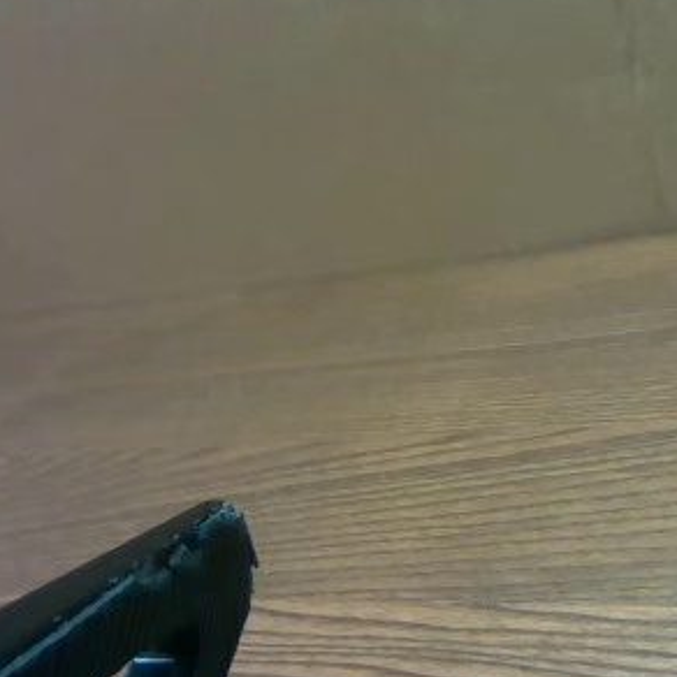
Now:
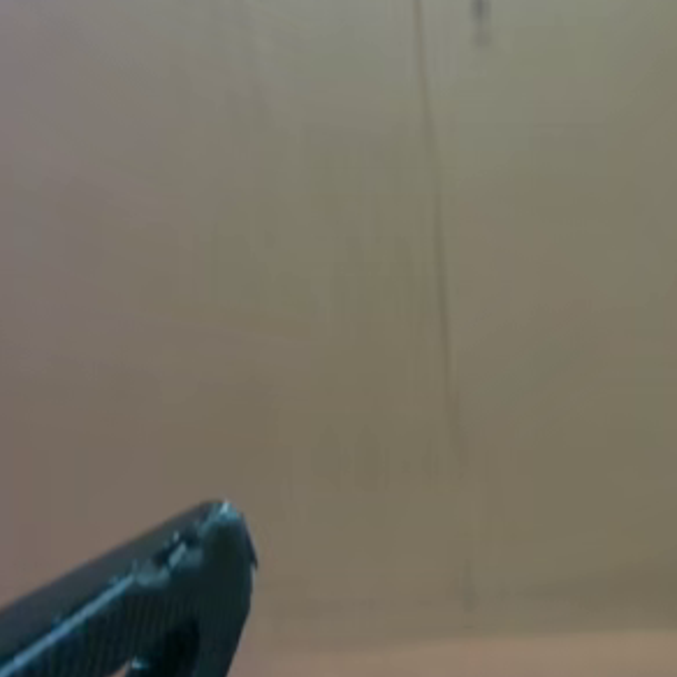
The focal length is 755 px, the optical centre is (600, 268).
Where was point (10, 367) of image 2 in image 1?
out of view
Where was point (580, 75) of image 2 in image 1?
out of view
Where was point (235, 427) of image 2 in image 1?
[375, 34]
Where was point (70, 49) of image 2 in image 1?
out of view
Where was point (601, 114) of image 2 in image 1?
out of view
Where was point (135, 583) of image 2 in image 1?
on the gripper
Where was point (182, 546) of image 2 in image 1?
on the gripper
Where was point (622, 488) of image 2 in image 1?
out of view
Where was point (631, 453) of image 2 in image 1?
out of view
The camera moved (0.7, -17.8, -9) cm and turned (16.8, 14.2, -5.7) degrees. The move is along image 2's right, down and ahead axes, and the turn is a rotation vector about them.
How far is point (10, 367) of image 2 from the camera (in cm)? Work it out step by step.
Match in image 1: out of view, so can't triangulate
Depth: about 63.5 cm
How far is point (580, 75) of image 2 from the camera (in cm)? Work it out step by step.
Match in image 1: out of view, so can't triangulate
Depth: about 60.1 cm
